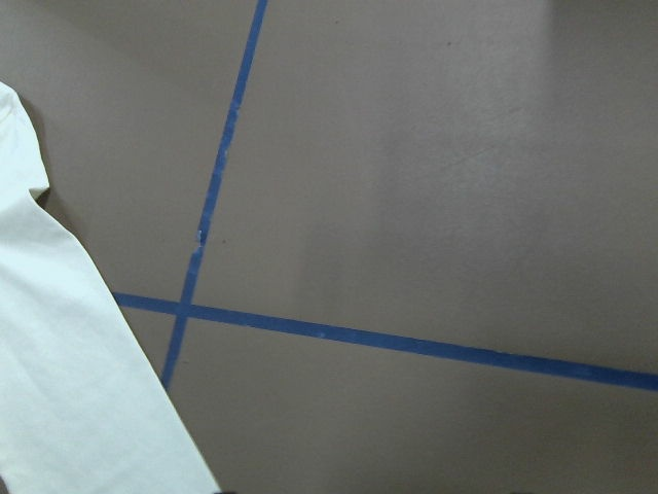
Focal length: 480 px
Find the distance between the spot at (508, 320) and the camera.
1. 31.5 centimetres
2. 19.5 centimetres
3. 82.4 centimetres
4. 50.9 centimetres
1

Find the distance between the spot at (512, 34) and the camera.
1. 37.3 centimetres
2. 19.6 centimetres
1

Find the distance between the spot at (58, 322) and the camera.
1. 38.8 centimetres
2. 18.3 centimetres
1

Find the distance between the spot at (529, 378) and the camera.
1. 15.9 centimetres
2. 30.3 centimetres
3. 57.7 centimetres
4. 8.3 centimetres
2

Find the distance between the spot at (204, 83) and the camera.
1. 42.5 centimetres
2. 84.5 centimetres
1

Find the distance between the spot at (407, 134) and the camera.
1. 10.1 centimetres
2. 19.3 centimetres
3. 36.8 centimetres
3

